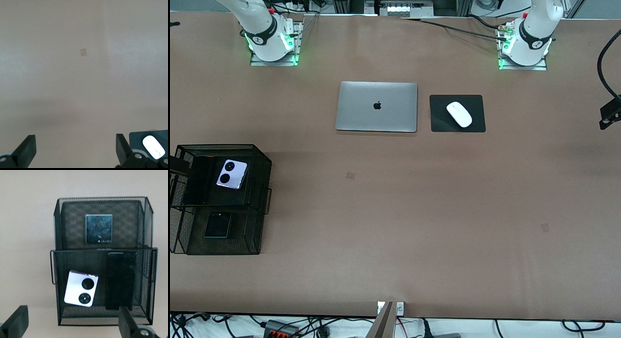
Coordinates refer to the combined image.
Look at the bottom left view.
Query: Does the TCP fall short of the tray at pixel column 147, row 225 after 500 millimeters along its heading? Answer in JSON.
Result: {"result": false}
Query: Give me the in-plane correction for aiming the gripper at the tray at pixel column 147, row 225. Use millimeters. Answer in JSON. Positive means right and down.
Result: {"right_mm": 180, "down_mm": -106}
